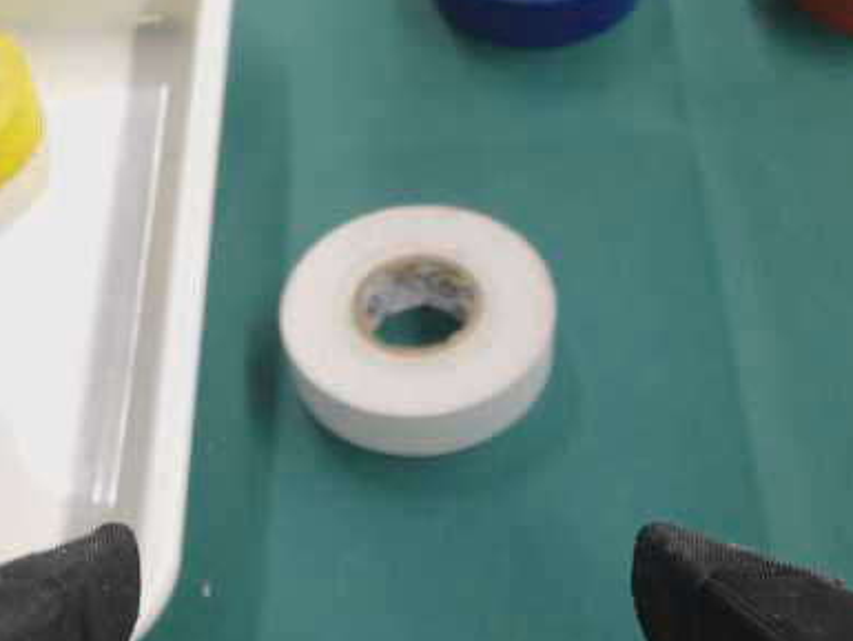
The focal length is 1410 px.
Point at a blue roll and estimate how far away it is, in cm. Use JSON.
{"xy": [515, 9], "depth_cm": 45.9}
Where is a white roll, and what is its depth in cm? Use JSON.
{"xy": [442, 398], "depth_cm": 37.1}
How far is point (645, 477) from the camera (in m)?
0.375
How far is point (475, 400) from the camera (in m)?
0.370
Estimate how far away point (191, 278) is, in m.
0.372
